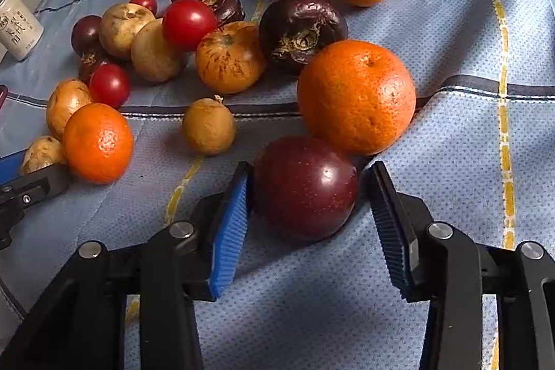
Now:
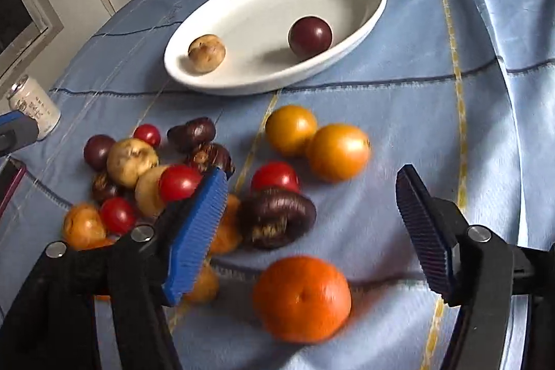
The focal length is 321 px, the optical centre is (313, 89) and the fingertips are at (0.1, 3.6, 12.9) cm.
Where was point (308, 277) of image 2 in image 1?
[371, 46]
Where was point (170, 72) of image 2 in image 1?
out of view
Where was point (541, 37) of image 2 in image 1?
out of view
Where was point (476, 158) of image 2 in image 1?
out of view
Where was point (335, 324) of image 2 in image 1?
[405, 121]
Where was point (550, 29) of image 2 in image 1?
out of view
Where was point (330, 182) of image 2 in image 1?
[357, 6]
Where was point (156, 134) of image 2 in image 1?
[153, 2]
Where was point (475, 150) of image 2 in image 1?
out of view
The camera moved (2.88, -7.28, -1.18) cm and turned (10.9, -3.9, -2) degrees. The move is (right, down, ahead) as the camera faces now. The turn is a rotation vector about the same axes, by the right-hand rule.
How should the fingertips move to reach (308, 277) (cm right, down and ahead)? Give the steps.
Same point in image 1: (371, 46)
Lens distortion: too large to triangulate
Depth ~ 12.7 cm
Right of the camera ~ -0.2 cm
Down from the camera ~ 8.5 cm
Offset = (right, down, depth) - fingertips = (-0.2, 8.5, 12.7) - (0.1, 3.6, 12.9) = (-0.3, 4.9, -0.2) cm
Between the fingers? no
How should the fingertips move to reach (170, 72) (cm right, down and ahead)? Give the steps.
Same point in image 1: out of view, so can't triangulate
Depth ~ 29.9 cm
Right of the camera ~ -14.3 cm
Down from the camera ~ -1.7 cm
Offset = (right, down, depth) - fingertips = (-14.3, -1.7, 29.9) - (0.1, 3.6, 12.9) = (-14.4, -5.3, 17.0) cm
Between the fingers? no
